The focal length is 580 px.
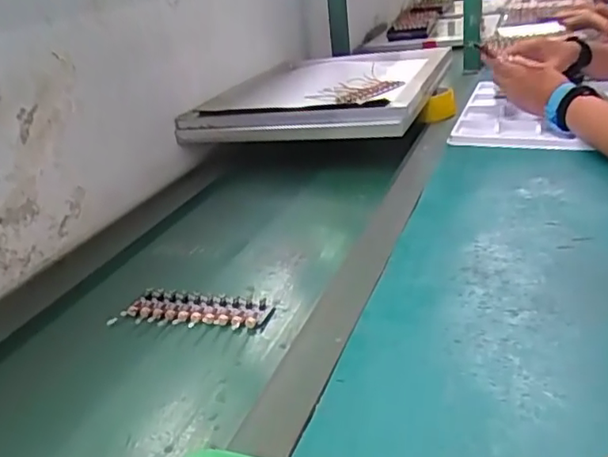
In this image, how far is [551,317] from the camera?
1.749 ft

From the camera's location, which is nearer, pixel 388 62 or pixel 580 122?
pixel 580 122

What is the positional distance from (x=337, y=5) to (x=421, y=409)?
1732 mm

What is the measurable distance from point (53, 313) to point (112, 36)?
500mm

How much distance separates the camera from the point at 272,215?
0.993 m

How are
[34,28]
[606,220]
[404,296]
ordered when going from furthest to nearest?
[34,28], [606,220], [404,296]

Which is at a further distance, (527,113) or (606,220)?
(527,113)

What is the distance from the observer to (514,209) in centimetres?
73.8

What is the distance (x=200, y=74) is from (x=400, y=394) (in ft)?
2.849

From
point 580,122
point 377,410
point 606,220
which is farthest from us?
point 580,122

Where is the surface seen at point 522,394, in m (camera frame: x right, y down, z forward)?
(0.169, 0.129, 0.450)

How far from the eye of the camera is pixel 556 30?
1.623 metres

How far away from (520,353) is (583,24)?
1323 millimetres

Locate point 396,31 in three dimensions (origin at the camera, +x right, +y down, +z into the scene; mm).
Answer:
(316, -674, 2004)

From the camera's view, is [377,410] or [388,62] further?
[388,62]

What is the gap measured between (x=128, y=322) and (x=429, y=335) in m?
0.312

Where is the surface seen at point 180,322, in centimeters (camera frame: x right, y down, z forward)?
(-12.7, 9.7, 60.3)

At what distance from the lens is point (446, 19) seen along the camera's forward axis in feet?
7.211

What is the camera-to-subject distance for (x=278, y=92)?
1.213 metres

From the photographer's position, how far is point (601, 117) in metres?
0.830

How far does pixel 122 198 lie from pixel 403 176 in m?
0.490

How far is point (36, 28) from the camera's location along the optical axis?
0.773 metres

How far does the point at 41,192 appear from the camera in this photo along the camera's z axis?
2.608ft
